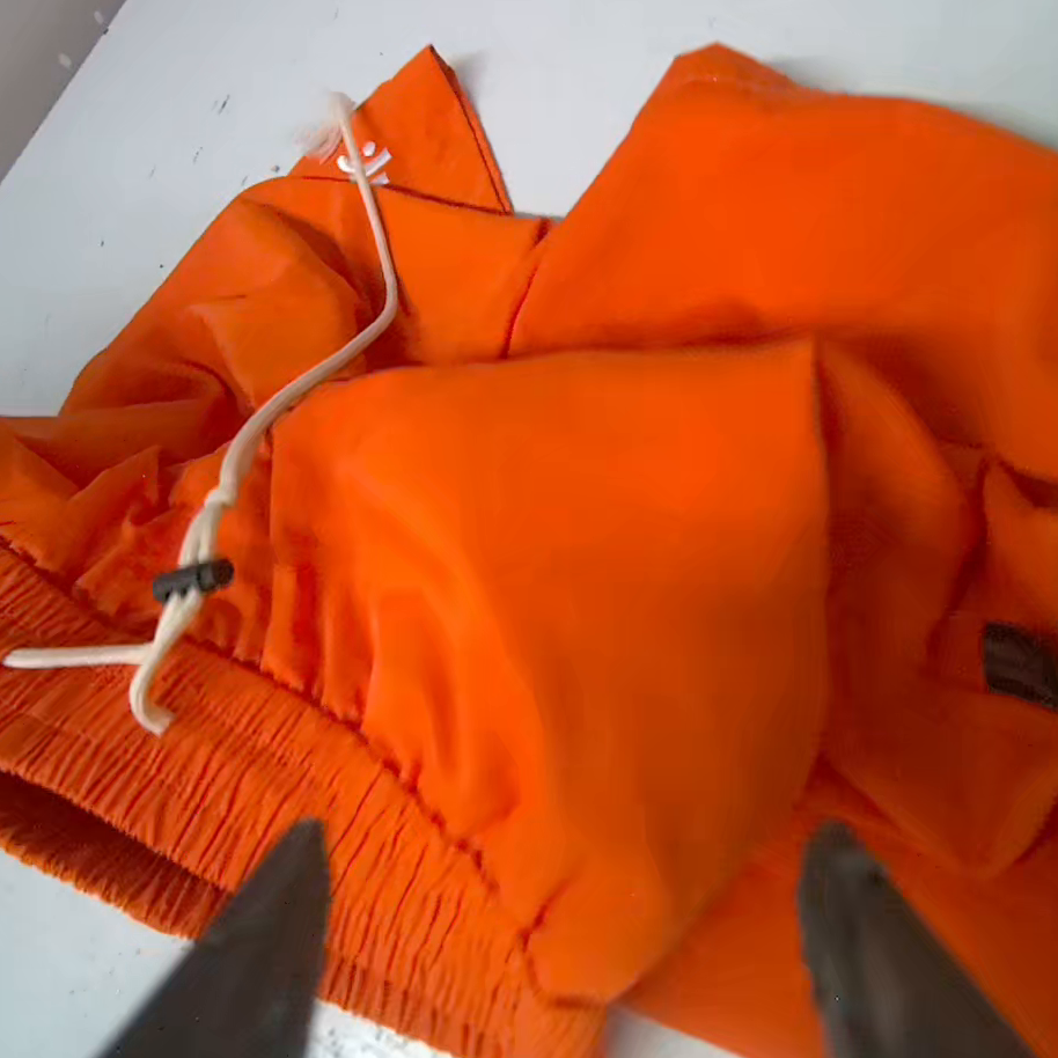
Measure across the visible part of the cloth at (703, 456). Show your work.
Real span: about 27.4 cm
Edges: (416, 1035), (880, 100)
Apparent span = sqrt((880 - 416)^2 + (1035 - 100)^2) = 1044 px
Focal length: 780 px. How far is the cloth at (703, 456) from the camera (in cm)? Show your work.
Depth = focal length * real span / apparent span = 780 * 27.4 / 1044 = 20.5 cm
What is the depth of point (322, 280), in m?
0.329
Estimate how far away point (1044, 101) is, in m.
0.254
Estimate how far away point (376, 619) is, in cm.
21.6
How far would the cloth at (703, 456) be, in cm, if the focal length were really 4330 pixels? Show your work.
Depth = focal length * real span / apparent span = 4330 * 27.4 / 1044 = 113.6 cm
